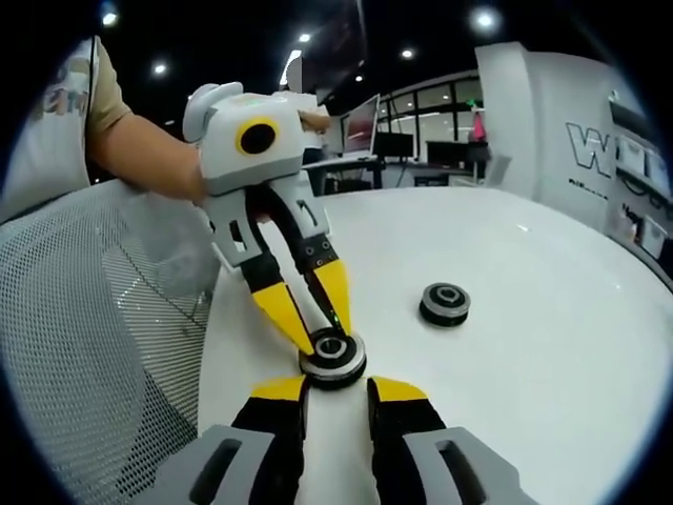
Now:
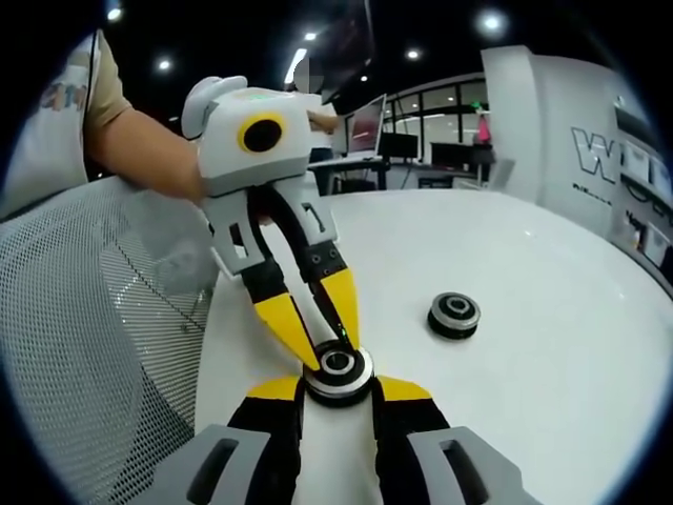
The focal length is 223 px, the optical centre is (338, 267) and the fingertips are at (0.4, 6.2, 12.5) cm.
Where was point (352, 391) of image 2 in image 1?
[344, 373]
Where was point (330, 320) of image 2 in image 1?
[323, 307]
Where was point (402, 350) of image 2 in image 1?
[393, 338]
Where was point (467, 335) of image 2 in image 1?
[458, 322]
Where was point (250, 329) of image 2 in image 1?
[250, 322]
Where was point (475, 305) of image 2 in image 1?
[466, 294]
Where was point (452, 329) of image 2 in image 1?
[443, 317]
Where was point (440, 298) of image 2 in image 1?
[430, 288]
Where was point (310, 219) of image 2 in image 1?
[304, 215]
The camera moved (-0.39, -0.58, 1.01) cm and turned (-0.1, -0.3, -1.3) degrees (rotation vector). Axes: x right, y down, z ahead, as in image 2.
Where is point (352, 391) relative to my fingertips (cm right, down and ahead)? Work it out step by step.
Same point in image 1: (344, 373)
Lens distortion: too large to triangulate
Depth by eye ≈ 10.5 cm
Right of the camera ≈ 0.7 cm
Down from the camera ≈ 6.6 cm
Offset = (right, down, depth) - fingertips = (0.7, 6.6, 10.5) - (0.4, 6.2, 12.5) = (0.3, 0.4, -2.0) cm
If I closed now, would that point be between the fingertips? yes
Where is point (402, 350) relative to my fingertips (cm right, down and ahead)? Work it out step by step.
Same point in image 1: (393, 338)
Lens distortion: too large to triangulate
Depth by eye ≈ 14.6 cm
Right of the camera ≈ 4.5 cm
Down from the camera ≈ 6.0 cm
Offset = (right, down, depth) - fingertips = (4.5, 6.0, 14.6) - (0.4, 6.2, 12.5) = (4.1, -0.2, 2.1) cm
If I closed now, would that point be between the fingertips? no
